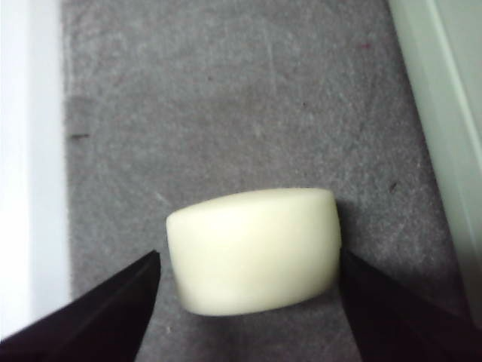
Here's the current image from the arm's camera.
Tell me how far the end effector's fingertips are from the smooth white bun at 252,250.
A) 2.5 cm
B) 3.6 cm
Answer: A
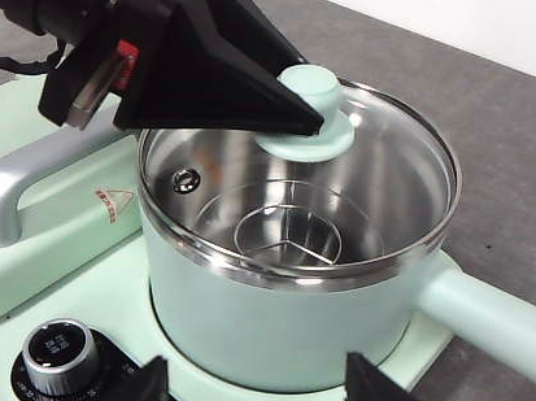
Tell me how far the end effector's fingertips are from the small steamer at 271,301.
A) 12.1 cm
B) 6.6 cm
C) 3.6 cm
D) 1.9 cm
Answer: A
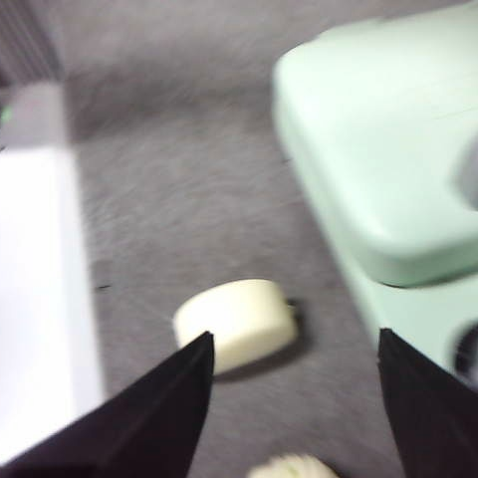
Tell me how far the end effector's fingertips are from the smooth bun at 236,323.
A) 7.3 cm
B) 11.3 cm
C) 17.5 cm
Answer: B
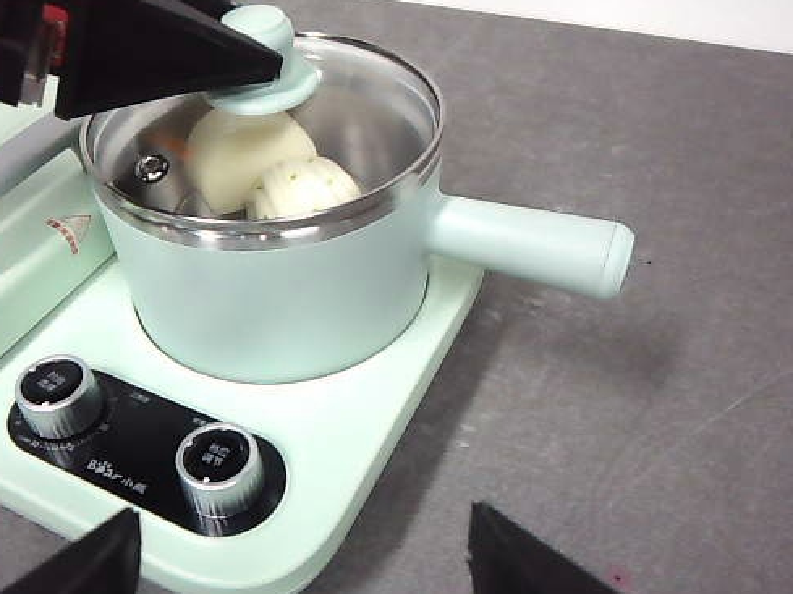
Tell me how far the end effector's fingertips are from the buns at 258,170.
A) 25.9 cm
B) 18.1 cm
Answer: A
